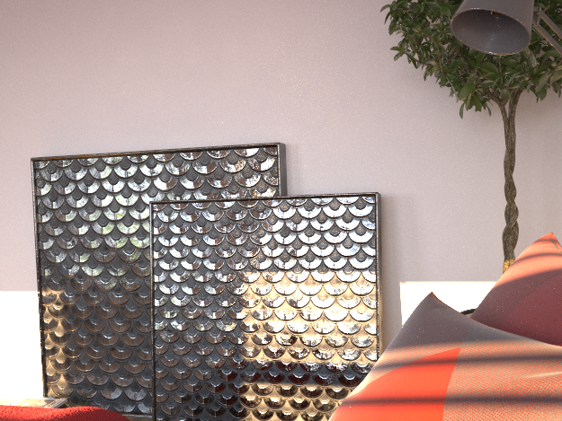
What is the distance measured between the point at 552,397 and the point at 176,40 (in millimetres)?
2915

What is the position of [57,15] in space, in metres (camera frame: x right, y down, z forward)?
(-1.06, -0.93, 3.80)

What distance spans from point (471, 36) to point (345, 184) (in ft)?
4.81

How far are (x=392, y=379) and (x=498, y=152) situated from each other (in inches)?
85.8

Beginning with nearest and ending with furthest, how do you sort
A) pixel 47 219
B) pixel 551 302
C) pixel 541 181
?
pixel 551 302 → pixel 541 181 → pixel 47 219

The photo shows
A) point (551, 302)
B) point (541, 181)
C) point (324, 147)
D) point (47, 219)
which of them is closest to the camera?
point (551, 302)

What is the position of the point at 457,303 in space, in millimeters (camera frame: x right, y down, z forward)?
(744, 397, 3403)

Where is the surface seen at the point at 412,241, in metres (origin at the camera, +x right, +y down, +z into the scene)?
(0.56, 0.14, 3.43)

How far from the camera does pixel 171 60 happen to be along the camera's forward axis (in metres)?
3.66

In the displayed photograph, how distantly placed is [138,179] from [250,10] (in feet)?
2.97

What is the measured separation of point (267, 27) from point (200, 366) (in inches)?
59.7

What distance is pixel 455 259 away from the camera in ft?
11.1

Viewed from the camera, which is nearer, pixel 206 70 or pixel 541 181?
pixel 541 181

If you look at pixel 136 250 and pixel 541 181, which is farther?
pixel 136 250

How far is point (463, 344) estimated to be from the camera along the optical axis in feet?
4.22

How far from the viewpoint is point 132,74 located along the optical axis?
3722 mm

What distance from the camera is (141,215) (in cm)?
366

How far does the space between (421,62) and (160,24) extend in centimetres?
135

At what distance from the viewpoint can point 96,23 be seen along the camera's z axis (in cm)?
375

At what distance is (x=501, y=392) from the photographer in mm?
1098

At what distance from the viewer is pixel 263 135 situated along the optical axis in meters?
3.58

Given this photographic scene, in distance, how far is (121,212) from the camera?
12.1 ft

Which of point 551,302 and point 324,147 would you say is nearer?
point 551,302
